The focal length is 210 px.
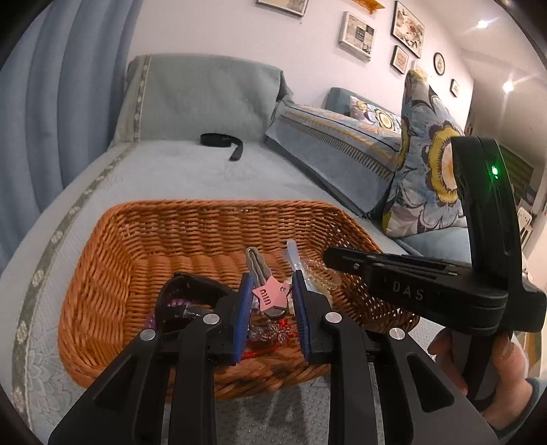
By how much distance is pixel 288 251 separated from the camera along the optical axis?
0.213 m

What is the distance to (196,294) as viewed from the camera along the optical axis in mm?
154

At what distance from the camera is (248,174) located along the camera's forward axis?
0.523m

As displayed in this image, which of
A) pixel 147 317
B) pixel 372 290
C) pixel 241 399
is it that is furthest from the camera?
pixel 147 317

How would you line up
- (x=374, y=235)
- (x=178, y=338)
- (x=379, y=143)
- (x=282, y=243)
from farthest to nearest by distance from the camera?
(x=379, y=143), (x=374, y=235), (x=282, y=243), (x=178, y=338)

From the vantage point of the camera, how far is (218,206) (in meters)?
0.225

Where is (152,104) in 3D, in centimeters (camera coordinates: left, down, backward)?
(54.1, -54.4, -70.9)

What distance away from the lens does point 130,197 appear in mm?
325

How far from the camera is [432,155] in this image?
31.5 cm

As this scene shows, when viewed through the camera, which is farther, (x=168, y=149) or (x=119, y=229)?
(x=168, y=149)

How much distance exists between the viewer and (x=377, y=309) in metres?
0.173

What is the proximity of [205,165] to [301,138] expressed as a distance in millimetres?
396

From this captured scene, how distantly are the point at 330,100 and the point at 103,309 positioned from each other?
146.1cm

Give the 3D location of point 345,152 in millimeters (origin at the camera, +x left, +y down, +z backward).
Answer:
(-207, -213, -552)

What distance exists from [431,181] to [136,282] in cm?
50.8

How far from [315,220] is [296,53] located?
1.223 m

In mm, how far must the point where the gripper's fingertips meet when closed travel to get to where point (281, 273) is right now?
96

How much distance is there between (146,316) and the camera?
0.145 meters

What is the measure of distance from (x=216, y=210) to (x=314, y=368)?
0.183 meters

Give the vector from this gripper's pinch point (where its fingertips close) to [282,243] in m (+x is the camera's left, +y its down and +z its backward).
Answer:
(-0.011, -0.013, -0.132)

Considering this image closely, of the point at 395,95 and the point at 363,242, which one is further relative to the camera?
the point at 395,95

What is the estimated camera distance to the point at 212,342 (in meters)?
0.069

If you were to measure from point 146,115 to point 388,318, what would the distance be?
3.434 feet

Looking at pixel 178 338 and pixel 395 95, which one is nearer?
pixel 178 338

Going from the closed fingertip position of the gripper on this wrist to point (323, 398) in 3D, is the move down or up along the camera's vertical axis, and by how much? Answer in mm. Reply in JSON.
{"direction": "down", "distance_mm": 107}

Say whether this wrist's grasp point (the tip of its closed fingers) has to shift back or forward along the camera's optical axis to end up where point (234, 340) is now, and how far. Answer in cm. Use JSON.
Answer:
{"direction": "back", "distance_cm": 5.9}

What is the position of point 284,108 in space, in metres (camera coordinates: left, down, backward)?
(-0.054, -0.579, -0.918)
